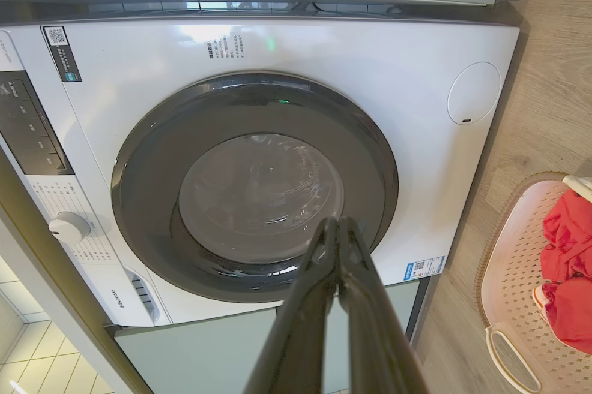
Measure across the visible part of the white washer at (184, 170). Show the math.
Physical size ≈ 81.9 cm
Edges: (19, 174), (476, 165)
Apparent size = √((476 − 19)² + (174 − 165)²) = 457 px
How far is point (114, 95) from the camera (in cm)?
41.4
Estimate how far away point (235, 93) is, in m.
0.407
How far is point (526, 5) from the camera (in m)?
0.520
